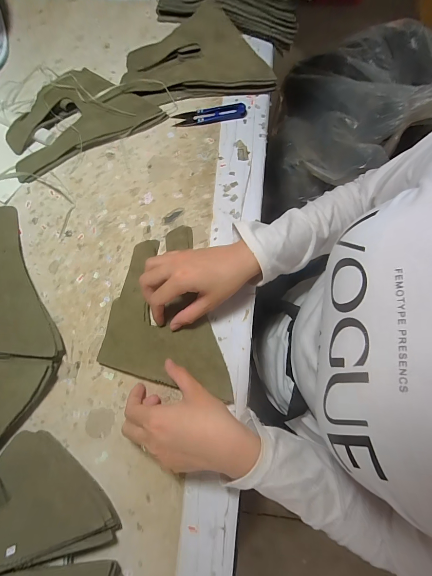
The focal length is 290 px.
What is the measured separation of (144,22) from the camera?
451 mm

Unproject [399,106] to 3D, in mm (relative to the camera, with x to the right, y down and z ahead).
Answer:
(296, -294, 476)

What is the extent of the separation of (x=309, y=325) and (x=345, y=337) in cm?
10.6

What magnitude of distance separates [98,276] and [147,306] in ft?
0.26

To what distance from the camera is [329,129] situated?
1.811 ft

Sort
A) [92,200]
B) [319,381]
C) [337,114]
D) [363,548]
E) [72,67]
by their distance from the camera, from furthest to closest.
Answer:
[337,114] → [72,67] → [92,200] → [363,548] → [319,381]

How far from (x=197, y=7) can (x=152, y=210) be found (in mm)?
330

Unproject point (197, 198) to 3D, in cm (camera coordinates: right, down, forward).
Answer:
(-2.6, -12.0, 38.4)

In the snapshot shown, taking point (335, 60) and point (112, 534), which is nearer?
point (112, 534)

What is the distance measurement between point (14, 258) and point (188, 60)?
0.37 m

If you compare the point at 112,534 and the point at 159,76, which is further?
the point at 159,76

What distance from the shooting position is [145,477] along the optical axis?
1.008ft

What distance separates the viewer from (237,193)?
38.6 centimetres

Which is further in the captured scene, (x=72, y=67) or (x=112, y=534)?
(x=72, y=67)

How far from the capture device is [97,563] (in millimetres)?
278

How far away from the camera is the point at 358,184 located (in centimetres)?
38.2

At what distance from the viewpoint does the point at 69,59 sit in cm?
43.2

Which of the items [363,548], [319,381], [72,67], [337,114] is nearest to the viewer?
[319,381]

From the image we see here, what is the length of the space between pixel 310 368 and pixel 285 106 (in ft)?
1.90

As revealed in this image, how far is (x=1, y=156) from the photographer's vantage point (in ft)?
1.30

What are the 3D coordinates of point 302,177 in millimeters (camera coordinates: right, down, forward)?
(169, -217, 570)

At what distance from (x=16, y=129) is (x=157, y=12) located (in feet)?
0.96

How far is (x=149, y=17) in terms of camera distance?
0.46m
